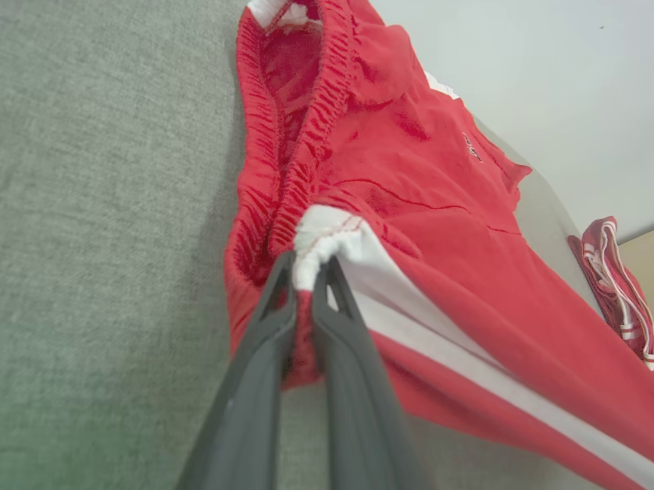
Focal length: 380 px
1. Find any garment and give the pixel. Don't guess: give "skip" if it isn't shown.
x=424, y=190
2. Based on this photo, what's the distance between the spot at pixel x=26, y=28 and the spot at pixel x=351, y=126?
That's roughly 0.133m.
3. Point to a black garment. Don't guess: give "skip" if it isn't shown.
skip
